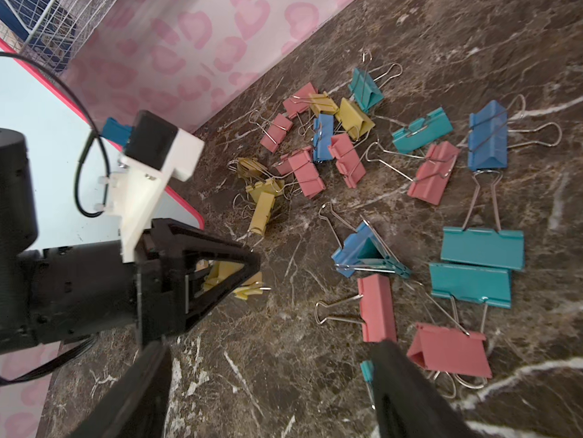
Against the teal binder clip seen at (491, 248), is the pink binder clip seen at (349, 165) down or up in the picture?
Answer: up
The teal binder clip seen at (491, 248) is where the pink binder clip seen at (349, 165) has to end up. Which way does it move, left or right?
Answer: right
